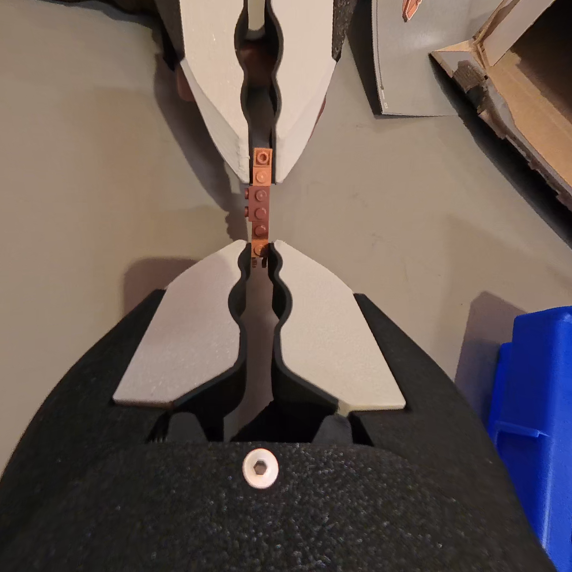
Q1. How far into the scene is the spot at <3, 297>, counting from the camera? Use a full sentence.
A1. Measured from the camera, the spot at <3, 297> is 144 mm away.

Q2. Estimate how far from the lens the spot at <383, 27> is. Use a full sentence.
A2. The spot at <383, 27> sits 222 mm from the camera.

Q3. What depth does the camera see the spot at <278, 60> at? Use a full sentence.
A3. Seen from the camera, the spot at <278, 60> lies at a depth of 117 mm.

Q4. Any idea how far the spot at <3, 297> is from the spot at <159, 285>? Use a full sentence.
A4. distance from the spot at <3, 297> to the spot at <159, 285> is roughly 79 mm

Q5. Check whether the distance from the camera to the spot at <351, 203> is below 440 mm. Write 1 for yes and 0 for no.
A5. 1

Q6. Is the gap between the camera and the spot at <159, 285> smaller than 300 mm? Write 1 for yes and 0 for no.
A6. 1

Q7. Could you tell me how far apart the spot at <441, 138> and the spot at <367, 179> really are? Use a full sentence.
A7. The 3D distance between the spot at <441, 138> and the spot at <367, 179> comes to 83 mm.

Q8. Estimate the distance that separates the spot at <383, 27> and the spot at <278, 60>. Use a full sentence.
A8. A string stretched from the spot at <383, 27> to the spot at <278, 60> would measure 170 mm.

